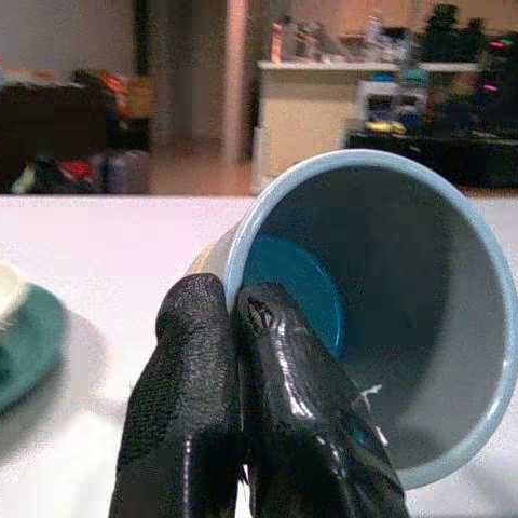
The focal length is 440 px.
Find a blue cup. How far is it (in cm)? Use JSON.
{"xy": [385, 324], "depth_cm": 14.4}
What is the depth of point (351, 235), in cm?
14.3
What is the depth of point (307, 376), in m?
0.06
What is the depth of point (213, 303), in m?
0.08
